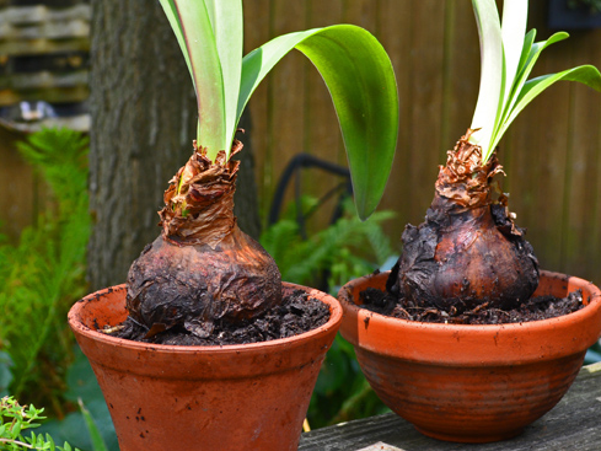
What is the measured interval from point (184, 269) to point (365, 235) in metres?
2.32

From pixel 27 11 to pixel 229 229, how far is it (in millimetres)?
2832

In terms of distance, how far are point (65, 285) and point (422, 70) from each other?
2103mm

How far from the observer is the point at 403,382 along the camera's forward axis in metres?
1.00

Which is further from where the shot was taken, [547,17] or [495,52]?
[547,17]

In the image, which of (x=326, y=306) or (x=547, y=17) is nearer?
(x=326, y=306)

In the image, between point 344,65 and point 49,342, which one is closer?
point 344,65

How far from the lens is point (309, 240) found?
3.17 m

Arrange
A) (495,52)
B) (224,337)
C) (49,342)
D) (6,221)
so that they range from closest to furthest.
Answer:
(224,337) < (495,52) < (49,342) < (6,221)

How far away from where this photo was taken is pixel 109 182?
7.59ft

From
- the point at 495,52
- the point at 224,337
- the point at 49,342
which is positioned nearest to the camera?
the point at 224,337

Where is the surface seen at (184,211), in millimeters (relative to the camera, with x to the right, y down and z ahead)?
(-99, -11, 896)

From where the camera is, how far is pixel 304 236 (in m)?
3.25

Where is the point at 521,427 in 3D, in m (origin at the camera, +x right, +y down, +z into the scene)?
(0.21, 0.20, 1.03)

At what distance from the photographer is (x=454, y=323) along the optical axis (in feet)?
3.26

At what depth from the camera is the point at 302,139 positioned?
3.89 m

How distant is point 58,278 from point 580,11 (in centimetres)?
264

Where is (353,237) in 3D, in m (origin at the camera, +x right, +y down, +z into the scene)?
(0.14, 0.03, 2.85)

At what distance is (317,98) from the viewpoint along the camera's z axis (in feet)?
12.7

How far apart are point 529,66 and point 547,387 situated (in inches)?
12.7

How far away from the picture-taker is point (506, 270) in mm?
1045

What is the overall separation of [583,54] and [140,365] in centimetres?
384

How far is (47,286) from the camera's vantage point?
228cm
